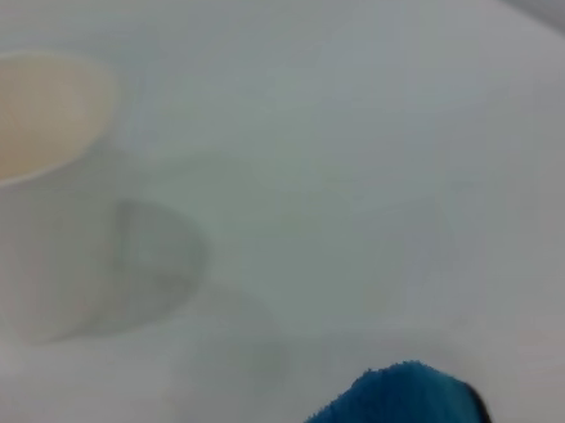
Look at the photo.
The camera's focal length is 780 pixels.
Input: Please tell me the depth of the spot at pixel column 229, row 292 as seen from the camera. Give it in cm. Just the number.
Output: 30
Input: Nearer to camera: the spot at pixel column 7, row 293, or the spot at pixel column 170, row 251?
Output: spot at pixel column 7, row 293
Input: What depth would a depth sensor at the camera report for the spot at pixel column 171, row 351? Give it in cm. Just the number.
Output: 28
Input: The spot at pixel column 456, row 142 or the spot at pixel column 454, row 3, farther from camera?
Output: spot at pixel column 454, row 3
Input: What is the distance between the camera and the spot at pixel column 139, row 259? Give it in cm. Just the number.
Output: 32
